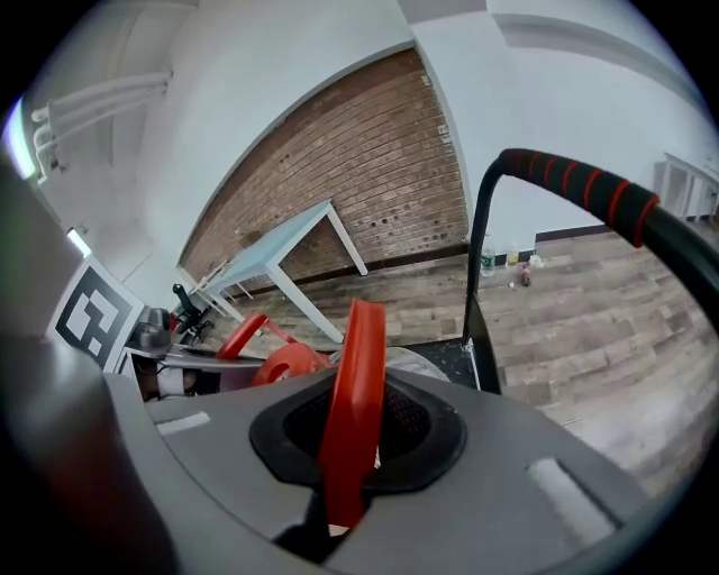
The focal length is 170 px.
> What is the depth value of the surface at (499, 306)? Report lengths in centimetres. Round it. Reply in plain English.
The distance between the lens and the surface at (499, 306) is 80 cm.
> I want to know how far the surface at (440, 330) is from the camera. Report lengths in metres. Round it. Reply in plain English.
Relative to the camera, the surface at (440, 330) sits at a depth of 0.88 m.
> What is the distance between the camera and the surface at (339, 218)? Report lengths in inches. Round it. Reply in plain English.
Seen from the camera, the surface at (339, 218) lies at a depth of 51 in.
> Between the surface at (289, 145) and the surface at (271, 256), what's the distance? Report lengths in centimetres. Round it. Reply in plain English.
The distance separating the surface at (289, 145) and the surface at (271, 256) is roughly 91 cm.
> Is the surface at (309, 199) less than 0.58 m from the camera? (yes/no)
No.
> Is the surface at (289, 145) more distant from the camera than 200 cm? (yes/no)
No.
